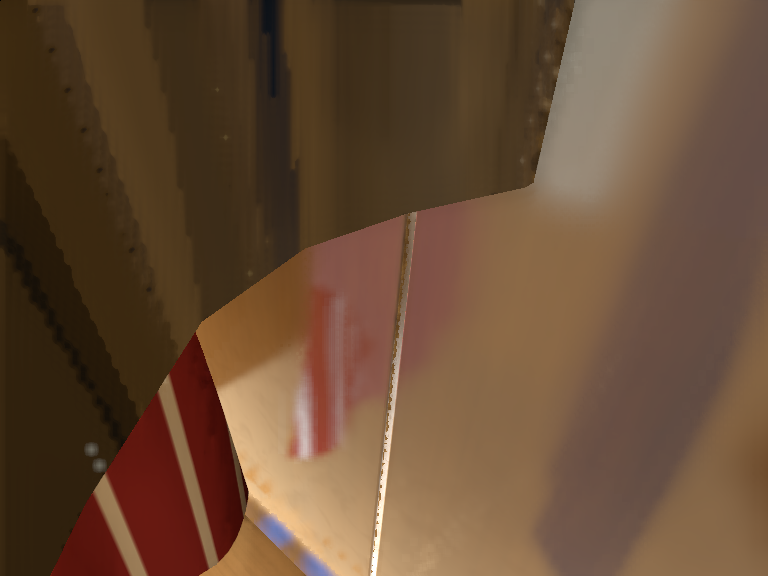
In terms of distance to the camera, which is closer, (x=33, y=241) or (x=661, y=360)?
(x=33, y=241)

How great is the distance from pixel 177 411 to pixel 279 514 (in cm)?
23.3

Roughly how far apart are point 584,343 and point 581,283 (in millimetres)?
26

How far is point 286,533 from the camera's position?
38.6 centimetres

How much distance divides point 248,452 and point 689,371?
0.39m

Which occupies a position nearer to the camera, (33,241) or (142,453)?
(33,241)

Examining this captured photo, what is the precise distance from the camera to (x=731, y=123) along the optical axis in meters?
0.10

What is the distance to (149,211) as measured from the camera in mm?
32

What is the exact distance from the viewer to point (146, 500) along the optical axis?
0.754 ft

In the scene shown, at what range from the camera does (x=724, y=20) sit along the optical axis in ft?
0.30

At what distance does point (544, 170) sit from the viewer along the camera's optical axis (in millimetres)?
127

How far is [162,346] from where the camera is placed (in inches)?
1.42

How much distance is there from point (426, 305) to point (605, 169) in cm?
9.5

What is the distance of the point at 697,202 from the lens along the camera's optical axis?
0.11 m

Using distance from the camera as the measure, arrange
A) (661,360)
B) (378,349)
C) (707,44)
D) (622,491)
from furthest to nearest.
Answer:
(378,349), (622,491), (661,360), (707,44)

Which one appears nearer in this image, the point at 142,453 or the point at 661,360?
the point at 661,360

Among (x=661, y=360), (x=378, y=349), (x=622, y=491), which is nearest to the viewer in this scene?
(x=661, y=360)

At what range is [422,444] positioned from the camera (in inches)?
8.35

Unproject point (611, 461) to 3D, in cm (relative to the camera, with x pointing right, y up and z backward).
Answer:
(9.9, -7.5, -14.8)

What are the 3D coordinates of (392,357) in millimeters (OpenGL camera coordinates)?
(5, -42, -205)

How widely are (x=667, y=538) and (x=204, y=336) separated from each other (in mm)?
367

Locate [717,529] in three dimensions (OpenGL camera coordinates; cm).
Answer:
(13.0, -9.4, -13.3)
